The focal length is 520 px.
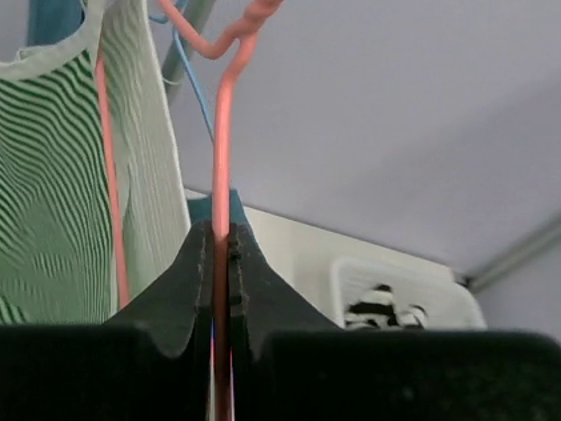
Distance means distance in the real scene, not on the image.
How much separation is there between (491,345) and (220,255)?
90 millimetres

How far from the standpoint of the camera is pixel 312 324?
0.082m

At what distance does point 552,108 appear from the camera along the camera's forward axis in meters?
0.737

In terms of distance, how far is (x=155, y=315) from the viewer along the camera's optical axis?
8.4cm

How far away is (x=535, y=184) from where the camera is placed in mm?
863

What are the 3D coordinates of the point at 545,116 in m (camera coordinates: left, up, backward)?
(-0.369, 0.132, -0.748)

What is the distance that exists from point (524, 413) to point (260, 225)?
2.800ft

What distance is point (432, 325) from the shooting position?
0.882 metres

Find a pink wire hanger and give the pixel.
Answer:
(223, 143)

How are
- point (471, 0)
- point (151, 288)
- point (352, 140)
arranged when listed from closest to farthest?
point (151, 288)
point (471, 0)
point (352, 140)

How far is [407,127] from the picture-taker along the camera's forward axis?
29.75 inches

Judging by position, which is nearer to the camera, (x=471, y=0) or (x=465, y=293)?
(x=471, y=0)

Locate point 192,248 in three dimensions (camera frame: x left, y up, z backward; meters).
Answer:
(0.021, -0.009, -0.122)

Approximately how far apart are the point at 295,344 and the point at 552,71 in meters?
0.760

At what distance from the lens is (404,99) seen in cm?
71.4

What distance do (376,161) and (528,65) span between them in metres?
0.243

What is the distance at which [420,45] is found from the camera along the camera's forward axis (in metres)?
0.646

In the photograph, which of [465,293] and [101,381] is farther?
[465,293]
